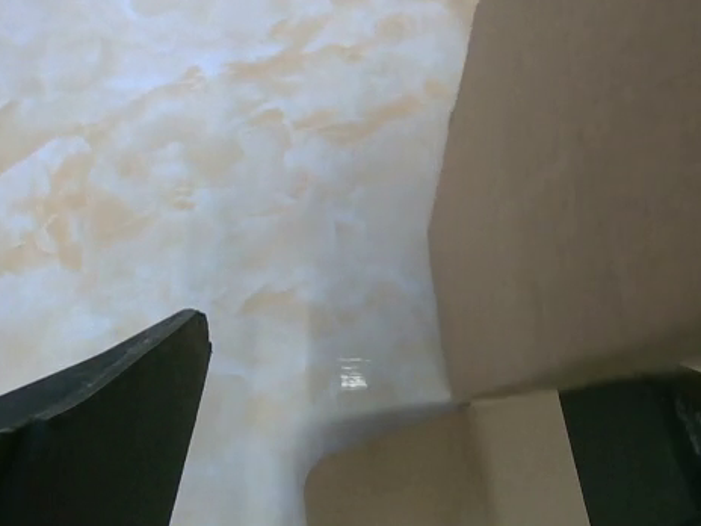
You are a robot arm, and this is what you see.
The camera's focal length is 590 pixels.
Q: Assess if the point at (441, 145) is at a larger distance from the camera than the point at (694, 437). Answer yes or no.
A: Yes.
Q: Is the gap between the camera and the point at (363, 50) smaller than 30 centimetres? Answer yes or no.
A: Yes.
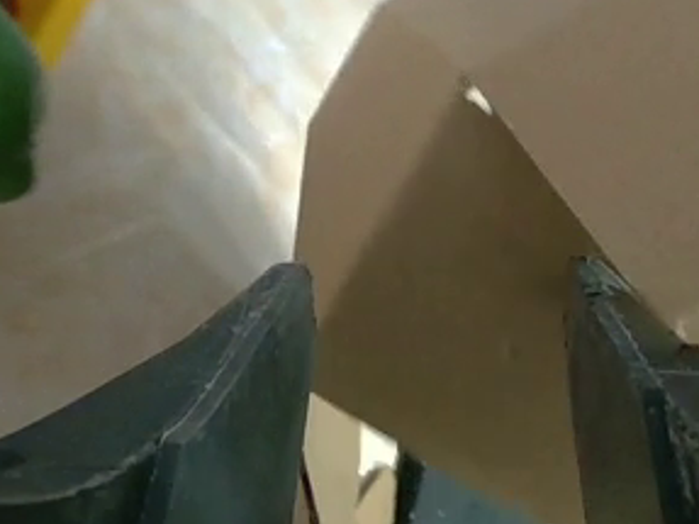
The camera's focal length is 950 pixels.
Q: Assess if the point at (110, 142) is at a larger distance from the camera than the point at (666, 515). Answer yes or no.
A: Yes.
Q: Is the gap between the camera and the point at (86, 466) smaller than 20 centimetres? Answer yes or no.
A: Yes.
